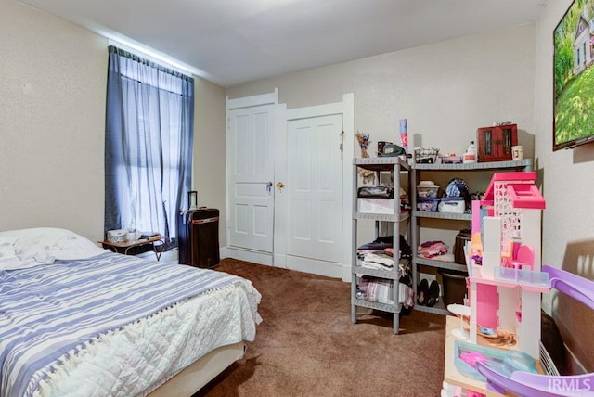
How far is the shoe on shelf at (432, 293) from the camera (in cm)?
259.2
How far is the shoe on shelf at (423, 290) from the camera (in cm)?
268.3
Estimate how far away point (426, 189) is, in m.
2.594
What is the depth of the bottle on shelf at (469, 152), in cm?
239.1
